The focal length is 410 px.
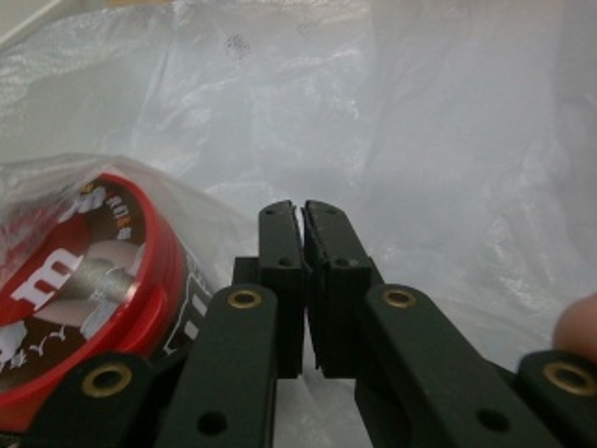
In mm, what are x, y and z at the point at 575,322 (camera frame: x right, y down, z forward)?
(45, 16, 68)

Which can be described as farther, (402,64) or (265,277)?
(402,64)

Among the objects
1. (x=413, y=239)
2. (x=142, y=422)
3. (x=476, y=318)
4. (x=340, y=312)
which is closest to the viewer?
(x=142, y=422)

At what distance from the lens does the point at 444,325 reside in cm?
6.6

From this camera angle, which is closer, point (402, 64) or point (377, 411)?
point (377, 411)

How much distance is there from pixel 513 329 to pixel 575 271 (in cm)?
3.5

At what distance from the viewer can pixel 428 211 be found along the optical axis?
6.57 inches

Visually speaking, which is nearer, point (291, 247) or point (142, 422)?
point (142, 422)

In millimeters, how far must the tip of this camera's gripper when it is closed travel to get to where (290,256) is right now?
29

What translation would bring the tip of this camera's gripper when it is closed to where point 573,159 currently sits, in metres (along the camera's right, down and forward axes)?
(0.105, -0.032, 0.052)

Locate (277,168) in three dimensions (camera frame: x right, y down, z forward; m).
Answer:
(-0.011, -0.027, 0.200)

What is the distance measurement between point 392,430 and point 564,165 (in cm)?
14.3

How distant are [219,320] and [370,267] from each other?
30mm

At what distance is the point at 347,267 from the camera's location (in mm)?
77

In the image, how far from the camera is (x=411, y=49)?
0.234 m

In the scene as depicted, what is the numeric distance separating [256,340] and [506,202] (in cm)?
13.3

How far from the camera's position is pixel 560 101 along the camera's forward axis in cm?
18.6

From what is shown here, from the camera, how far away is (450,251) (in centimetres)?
15.4

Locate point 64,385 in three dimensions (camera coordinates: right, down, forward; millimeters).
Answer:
(-32, 22, 53)

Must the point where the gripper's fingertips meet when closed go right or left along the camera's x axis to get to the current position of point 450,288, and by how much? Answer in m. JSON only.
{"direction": "right", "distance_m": 0.051}

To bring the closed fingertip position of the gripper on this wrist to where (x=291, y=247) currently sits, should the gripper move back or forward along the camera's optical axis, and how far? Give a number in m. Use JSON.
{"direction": "back", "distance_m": 0.025}

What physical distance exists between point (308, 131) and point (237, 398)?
6.84 inches

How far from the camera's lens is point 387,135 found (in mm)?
198

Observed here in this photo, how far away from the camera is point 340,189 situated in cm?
18.5

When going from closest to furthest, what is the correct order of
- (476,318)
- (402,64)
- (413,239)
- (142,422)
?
(142,422), (476,318), (413,239), (402,64)

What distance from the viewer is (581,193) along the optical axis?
154 mm

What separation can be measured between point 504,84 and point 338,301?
0.574 ft
